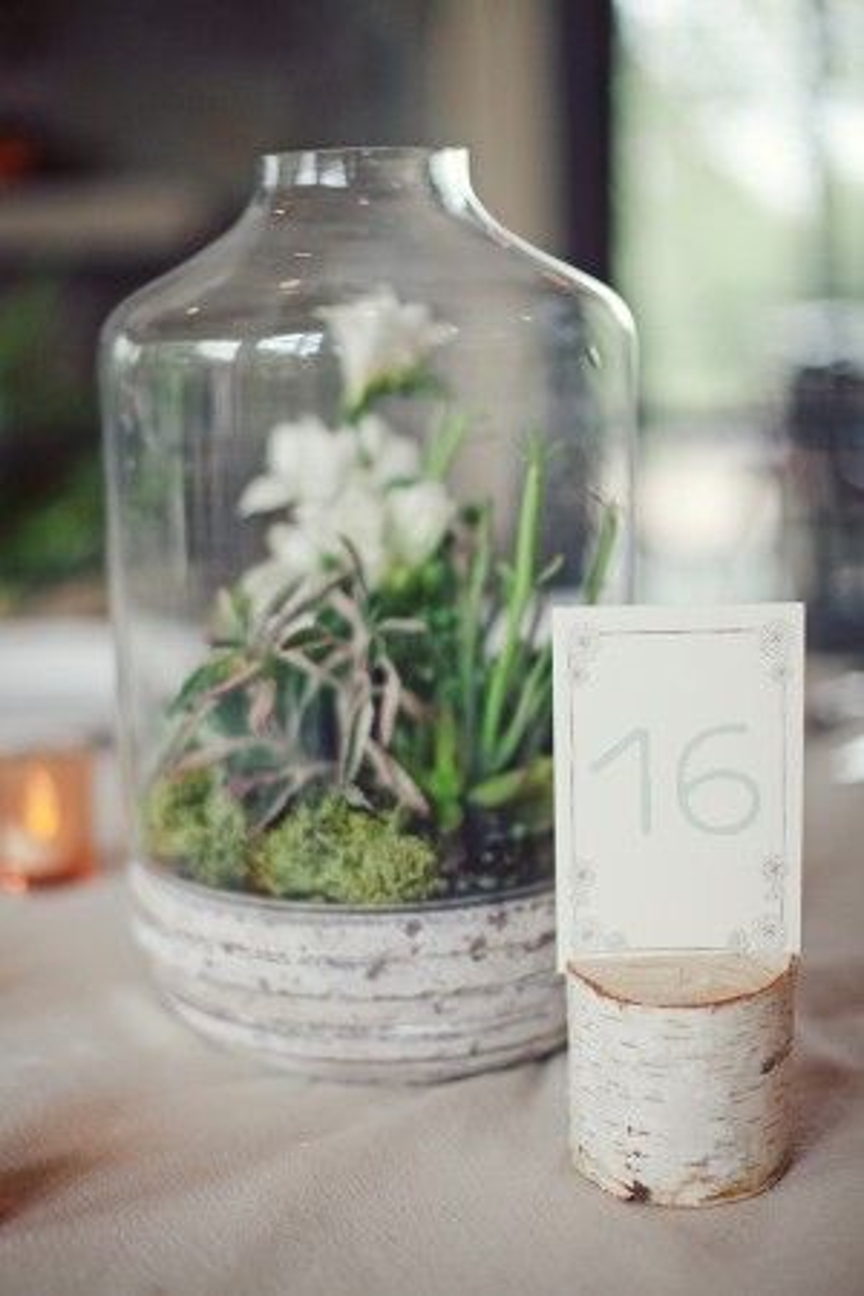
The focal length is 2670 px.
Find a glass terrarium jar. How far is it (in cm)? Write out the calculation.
Pixel: (355, 537)
Edge pixels: (315, 911), (396, 151)
Span in the image = √((396 - 315)² + (911 - 151)²) = 764 px
Physical span ≈ 26.2 cm
Depth = focal length · physical span / span in the image = 2670 · 26.2 / 764 = 91.6 cm
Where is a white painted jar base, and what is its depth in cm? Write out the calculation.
Pixel: (355, 980)
Edge pixels: (142, 946), (563, 1003)
Span in the image = √((563 - 142)² + (1003 - 946)²) = 425 px
Physical span ≈ 13.2 cm
Depth = focal length · physical span / span in the image = 2670 · 13.2 / 425 = 82.9 cm
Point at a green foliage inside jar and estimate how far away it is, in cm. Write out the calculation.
Pixel: (370, 660)
Edge pixels: (335, 902), (427, 315)
Span in the image = √((427 - 335)² + (902 - 315)²) = 594 px
Physical span ≈ 19.5 cm
Depth = focal length · physical span / span in the image = 2670 · 19.5 / 594 = 87.7 cm
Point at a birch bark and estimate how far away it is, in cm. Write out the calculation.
Pixel: (681, 1075)
Edge pixels: (678, 1205), (684, 954)
Span in the image = √((684 - 678)² + (1205 - 954)²) = 251 px
Physical span ≈ 7.0 cm
Depth = focal length · physical span / span in the image = 2670 · 7.0 / 251 = 74.5 cm
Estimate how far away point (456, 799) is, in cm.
86.0
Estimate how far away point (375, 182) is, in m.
0.900
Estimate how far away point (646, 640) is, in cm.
76.0
